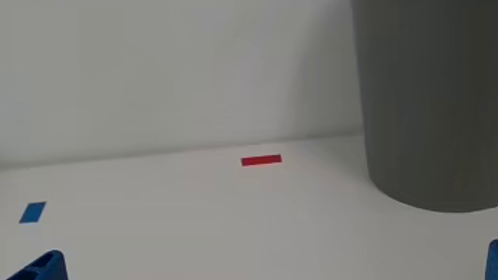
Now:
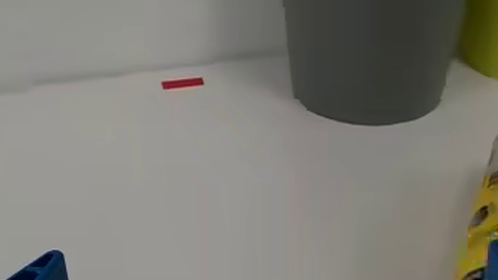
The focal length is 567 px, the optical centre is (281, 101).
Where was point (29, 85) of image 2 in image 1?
[120, 156]
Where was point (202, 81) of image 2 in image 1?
[280, 158]
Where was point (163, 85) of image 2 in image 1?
[241, 161]
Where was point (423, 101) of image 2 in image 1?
out of view
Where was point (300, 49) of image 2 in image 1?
[374, 134]
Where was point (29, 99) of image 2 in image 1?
[119, 170]
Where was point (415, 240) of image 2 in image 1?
out of view
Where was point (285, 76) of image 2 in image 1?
[360, 156]
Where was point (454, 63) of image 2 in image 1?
out of view
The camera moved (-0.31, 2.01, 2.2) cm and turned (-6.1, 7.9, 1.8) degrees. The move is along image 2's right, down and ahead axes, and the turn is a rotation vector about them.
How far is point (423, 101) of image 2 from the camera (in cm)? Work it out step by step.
Same point in image 1: out of view, so can't triangulate
Estimated depth: about 53.7 cm
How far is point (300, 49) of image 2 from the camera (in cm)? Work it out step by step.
Same point in image 1: (374, 134)
Lens distortion: small
Corrected for the turn = (374, 134) rotated by (6.1, -7.9, -1.8) degrees = (295, 72)
Disparity in y = 72 - 49 = 23 px
Pixels from centre = 72 - 101 = -29 px
Depth = (focal length * move down - pixels from centre * move ahead) / disparity = (567 * 2.01 - (-29) * 2.2) / 23 = (1139.67 - (-63.8)) / 23 = 1203.47 / 23 = 52.3 cm
